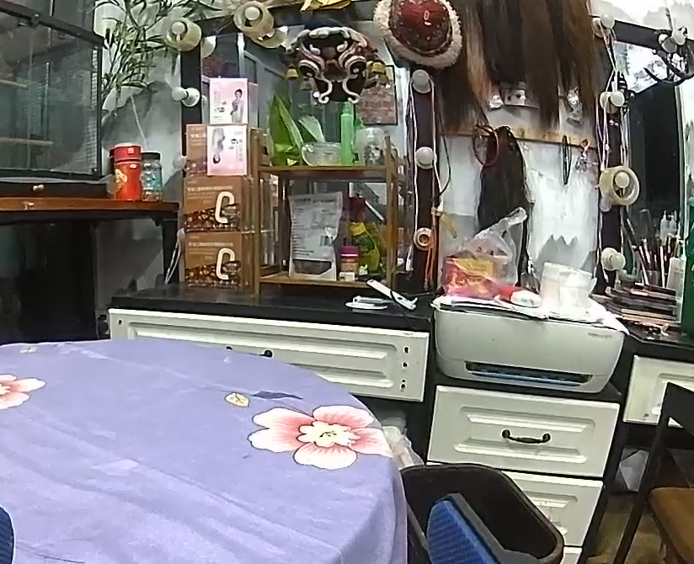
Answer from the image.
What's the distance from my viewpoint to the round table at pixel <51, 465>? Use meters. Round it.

It's roughly 0.38 m from the lens.

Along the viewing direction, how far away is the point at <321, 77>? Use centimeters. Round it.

Looks like 135 cm.

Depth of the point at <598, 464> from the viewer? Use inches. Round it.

The camera is 40 in from the point at <598, 464>.

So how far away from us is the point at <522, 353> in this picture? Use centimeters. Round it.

The depth is 100 cm.

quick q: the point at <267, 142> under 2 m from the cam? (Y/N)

Y

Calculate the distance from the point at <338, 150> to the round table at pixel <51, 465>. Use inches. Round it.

Best guess: 43 in.

